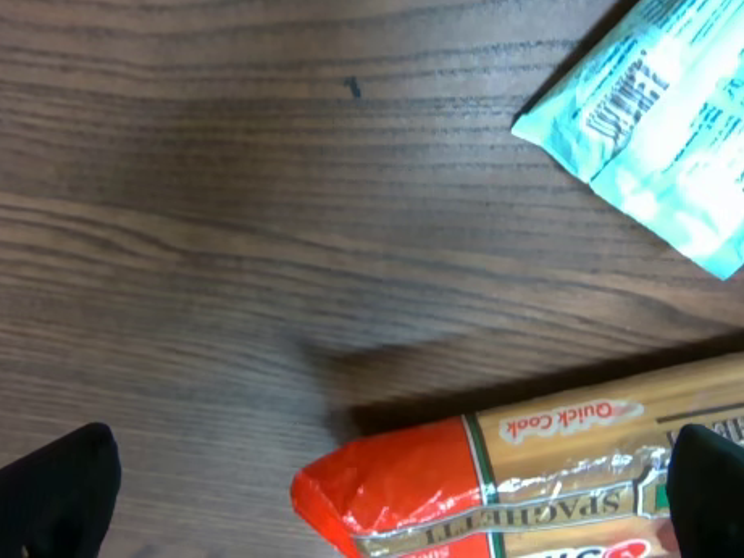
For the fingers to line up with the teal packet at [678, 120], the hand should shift 3.6 inches to the right.
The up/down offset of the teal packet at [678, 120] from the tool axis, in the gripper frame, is 1.7 inches up.
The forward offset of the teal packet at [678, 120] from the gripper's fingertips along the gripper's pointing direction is 3.7 inches.
